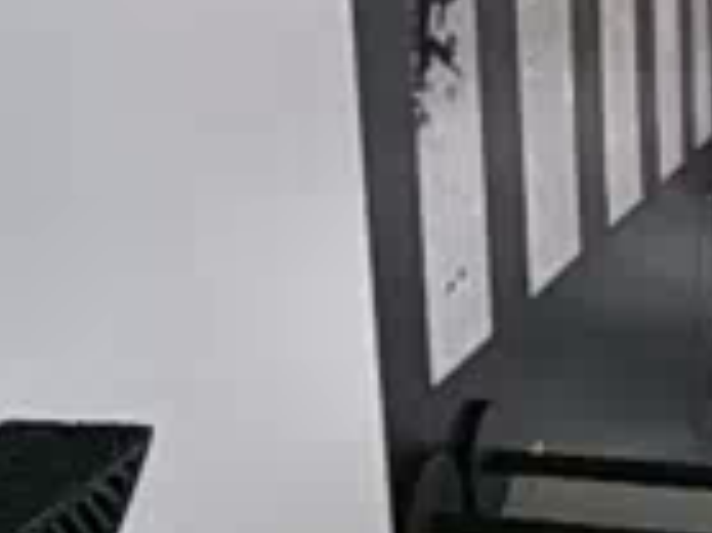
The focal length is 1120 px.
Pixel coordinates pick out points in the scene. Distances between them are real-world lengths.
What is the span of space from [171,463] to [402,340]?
2.003 metres

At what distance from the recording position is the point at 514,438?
3238 millimetres

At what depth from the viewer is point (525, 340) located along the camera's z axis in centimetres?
329.7

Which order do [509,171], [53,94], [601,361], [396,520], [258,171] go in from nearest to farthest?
[53,94]
[258,171]
[396,520]
[509,171]
[601,361]

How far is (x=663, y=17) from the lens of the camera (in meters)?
4.844

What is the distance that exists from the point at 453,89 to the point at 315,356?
7.026 feet

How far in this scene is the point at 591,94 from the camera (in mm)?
3838

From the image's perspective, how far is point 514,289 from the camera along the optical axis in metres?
3.181

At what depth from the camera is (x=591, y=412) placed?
3.998 meters

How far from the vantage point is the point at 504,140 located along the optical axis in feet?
10.068

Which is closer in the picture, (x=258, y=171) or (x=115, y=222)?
(x=115, y=222)

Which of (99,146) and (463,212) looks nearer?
(99,146)

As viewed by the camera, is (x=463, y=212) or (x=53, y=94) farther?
(x=463, y=212)

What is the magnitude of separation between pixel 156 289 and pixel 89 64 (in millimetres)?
104

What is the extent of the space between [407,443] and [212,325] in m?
2.082

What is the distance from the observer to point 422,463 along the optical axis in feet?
8.695

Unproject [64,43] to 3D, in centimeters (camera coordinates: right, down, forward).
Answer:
(-11.1, -8.7, 44.7)

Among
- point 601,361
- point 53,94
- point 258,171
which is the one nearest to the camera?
point 53,94

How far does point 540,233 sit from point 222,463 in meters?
2.899

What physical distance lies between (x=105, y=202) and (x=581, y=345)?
3.478m

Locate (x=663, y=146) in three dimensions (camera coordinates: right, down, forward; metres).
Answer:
(1.404, -0.546, 4.925)

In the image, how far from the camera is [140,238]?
0.497 m

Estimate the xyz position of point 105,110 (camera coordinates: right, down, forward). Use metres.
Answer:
(-0.100, -0.065, 0.471)
